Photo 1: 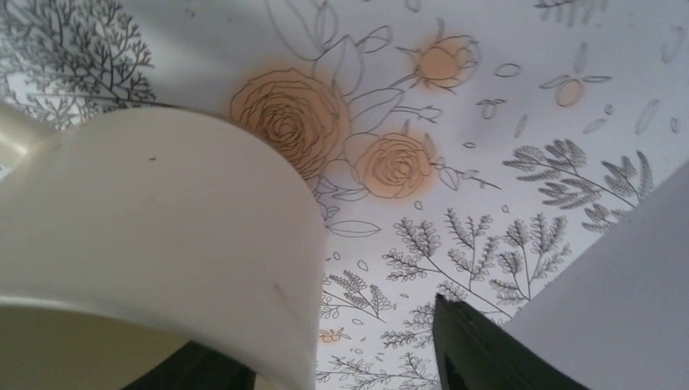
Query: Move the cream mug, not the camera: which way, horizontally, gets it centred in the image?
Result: Right
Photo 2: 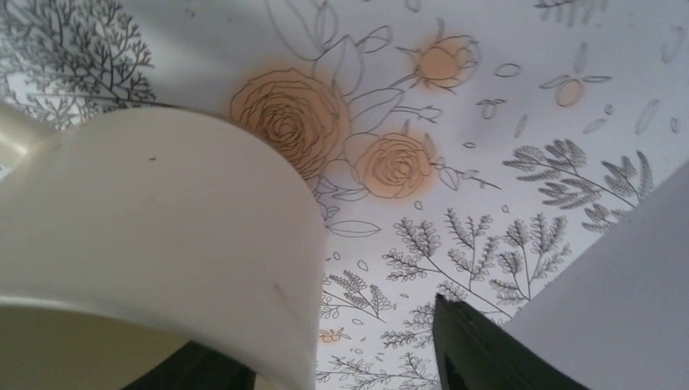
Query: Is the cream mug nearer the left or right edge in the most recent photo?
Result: Left
